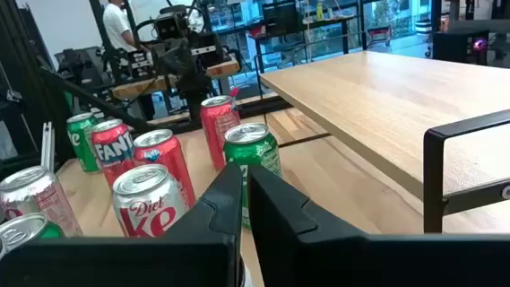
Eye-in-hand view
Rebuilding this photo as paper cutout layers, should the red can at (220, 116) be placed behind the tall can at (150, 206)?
yes
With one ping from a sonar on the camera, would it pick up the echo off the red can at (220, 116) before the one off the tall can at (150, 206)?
no
